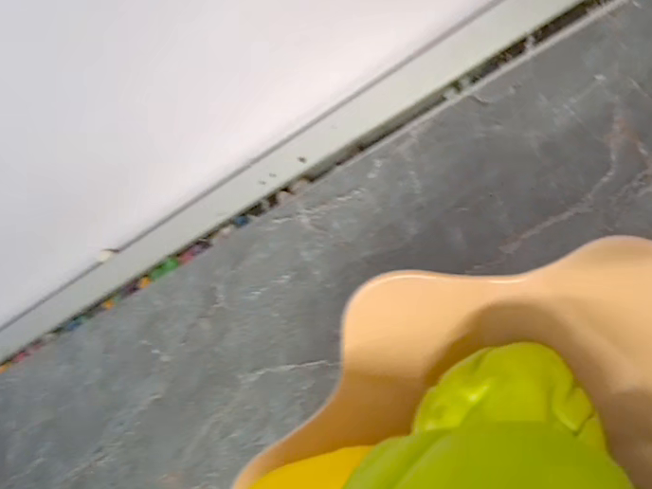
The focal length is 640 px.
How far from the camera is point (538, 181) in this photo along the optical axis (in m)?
0.264

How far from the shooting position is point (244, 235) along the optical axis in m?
0.371

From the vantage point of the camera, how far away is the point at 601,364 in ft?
0.685

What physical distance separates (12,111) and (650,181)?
0.279 m

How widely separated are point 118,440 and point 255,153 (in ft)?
0.586

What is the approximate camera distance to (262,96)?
0.354m

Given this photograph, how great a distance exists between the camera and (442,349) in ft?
0.761

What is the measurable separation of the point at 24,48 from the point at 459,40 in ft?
0.604

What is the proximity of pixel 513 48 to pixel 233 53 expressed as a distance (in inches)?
5.17

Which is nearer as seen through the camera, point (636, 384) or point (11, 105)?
point (636, 384)

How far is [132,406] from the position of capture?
416mm

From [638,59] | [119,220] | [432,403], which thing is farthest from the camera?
[119,220]

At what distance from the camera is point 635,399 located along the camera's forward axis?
0.206 m

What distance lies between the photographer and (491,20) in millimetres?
304

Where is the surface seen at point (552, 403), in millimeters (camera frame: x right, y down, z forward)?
(71, 47, 189)

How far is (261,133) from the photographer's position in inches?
15.17

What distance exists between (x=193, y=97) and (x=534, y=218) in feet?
0.591

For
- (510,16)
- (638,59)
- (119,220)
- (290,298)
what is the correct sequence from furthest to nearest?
(119,220) > (290,298) > (510,16) > (638,59)

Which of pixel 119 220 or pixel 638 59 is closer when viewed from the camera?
pixel 638 59

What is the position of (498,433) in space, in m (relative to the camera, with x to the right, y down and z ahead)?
(0.024, 0.025, 0.087)

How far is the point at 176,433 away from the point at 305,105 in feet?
0.613

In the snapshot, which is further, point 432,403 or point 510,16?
point 510,16

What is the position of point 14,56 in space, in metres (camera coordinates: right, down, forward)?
(-0.117, -0.070, 0.296)
